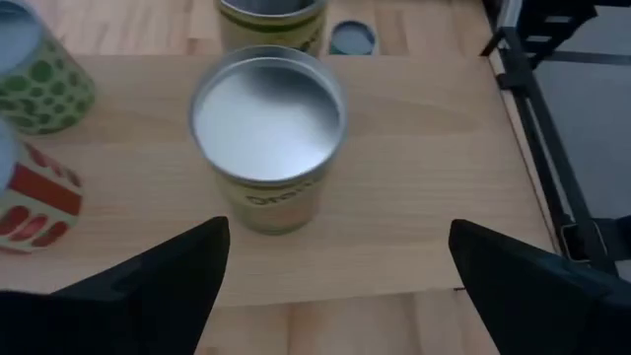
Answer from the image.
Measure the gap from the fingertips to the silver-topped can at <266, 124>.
0.059 m in a straight line.
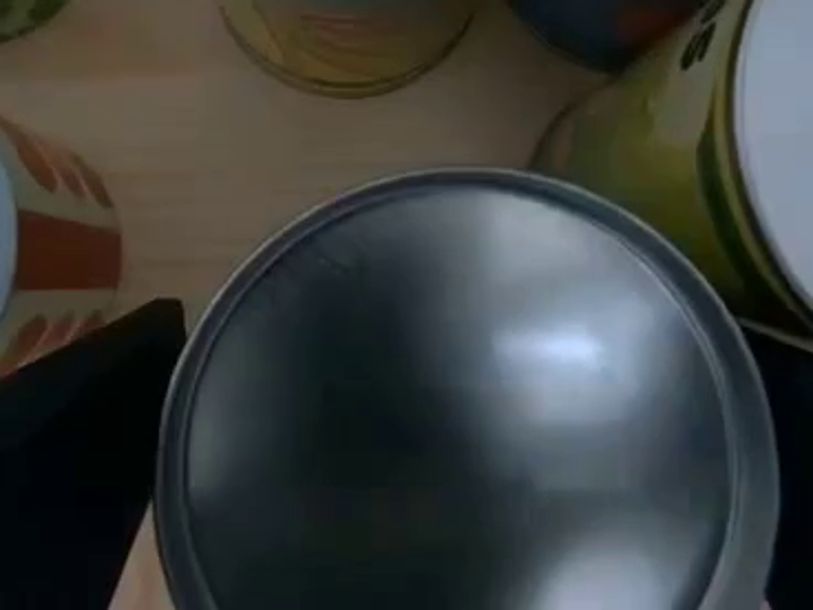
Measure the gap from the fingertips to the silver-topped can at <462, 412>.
0.031 m in a straight line.
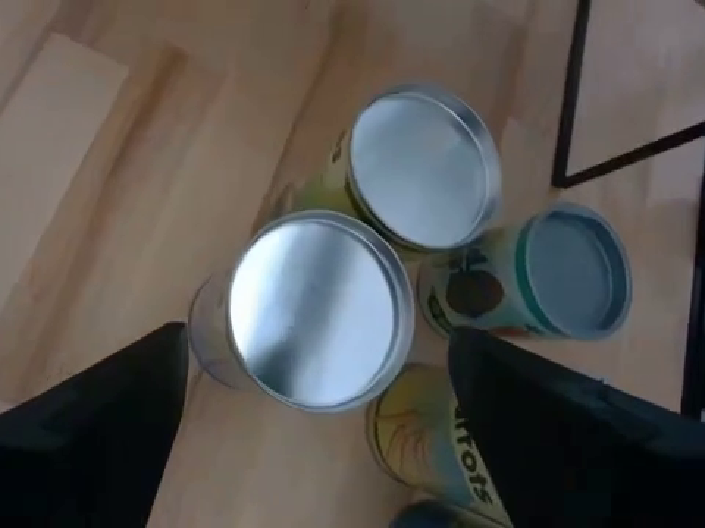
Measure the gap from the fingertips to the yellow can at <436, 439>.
0.126 m in a straight line.
